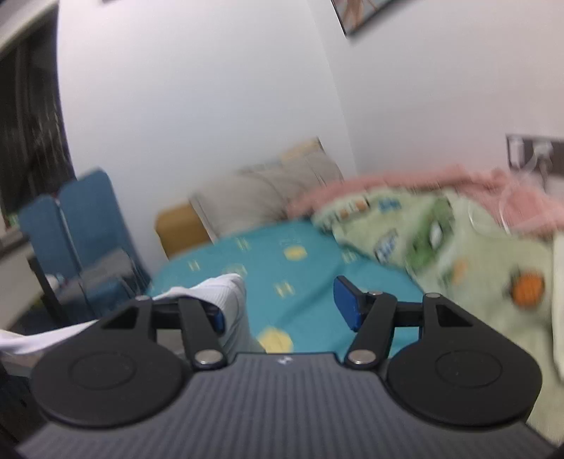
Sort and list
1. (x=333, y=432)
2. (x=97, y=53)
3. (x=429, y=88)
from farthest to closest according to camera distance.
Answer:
(x=97, y=53) > (x=429, y=88) > (x=333, y=432)

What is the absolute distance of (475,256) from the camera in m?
0.33

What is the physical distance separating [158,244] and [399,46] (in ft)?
4.79

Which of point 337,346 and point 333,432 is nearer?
point 333,432

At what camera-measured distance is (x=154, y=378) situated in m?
0.04

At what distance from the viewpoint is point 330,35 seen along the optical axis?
3.660ft

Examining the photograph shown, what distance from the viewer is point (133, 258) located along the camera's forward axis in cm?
124.9

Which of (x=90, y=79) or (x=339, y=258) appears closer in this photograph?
(x=339, y=258)

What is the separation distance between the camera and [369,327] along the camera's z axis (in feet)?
0.24

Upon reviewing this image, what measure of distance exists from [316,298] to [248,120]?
1013mm

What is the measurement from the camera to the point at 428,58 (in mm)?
642

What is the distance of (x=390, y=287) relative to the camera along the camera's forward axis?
1.753ft

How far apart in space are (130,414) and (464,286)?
16.10 inches

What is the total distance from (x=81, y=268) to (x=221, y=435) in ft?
5.47

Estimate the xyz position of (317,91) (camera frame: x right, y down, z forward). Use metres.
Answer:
(0.165, -0.702, 1.309)

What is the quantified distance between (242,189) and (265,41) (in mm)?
846

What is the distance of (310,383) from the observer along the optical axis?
4.8cm

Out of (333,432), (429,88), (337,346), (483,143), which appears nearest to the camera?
(333,432)

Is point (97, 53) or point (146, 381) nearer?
point (146, 381)

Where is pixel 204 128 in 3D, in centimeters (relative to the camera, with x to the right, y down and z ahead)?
(-42.0, -46.7, 123.9)

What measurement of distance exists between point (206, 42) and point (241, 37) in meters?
0.20

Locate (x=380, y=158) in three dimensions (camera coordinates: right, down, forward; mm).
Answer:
(444, -295, 1172)

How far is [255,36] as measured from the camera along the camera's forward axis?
1175mm
